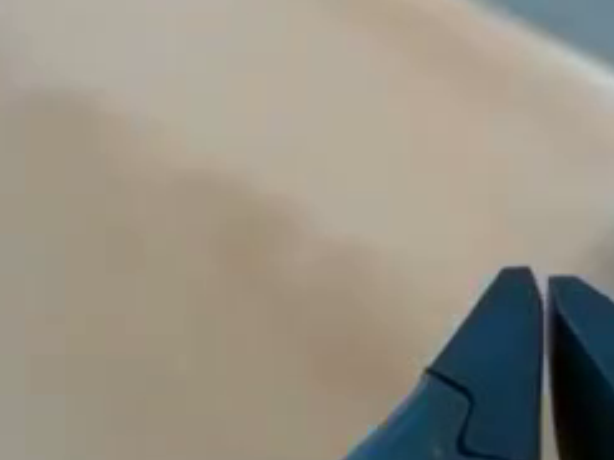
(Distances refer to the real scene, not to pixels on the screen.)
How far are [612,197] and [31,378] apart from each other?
0.154m

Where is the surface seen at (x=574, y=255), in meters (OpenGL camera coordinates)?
(0.073, -0.007, -0.215)

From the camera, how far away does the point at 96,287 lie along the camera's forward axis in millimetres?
208

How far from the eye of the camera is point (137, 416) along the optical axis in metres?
0.194

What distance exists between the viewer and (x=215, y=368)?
199 mm

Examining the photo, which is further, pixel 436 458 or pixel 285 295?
pixel 285 295

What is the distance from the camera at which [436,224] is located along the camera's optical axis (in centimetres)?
21.8

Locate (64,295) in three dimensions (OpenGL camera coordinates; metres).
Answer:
(-0.055, -0.015, -0.207)

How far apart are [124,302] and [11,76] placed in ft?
0.244

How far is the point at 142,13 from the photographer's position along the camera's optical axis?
0.248 metres

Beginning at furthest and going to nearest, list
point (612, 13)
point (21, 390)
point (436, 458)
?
1. point (612, 13)
2. point (21, 390)
3. point (436, 458)

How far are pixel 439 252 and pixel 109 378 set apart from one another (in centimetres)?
8.3

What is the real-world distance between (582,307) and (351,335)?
119 millimetres

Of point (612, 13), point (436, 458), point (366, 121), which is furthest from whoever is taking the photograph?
point (612, 13)

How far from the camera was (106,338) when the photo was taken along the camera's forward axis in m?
0.203

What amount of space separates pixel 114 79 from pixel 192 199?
4.4 centimetres

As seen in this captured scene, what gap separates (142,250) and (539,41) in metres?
0.137

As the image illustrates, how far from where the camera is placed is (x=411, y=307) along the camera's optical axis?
20.7 cm

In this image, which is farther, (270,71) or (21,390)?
(270,71)

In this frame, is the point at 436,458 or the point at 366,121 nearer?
the point at 436,458

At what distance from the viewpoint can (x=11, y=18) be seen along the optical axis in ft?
0.803

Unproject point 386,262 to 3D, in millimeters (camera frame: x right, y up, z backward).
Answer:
(21, -8, -213)

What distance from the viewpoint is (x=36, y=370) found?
0.652 ft
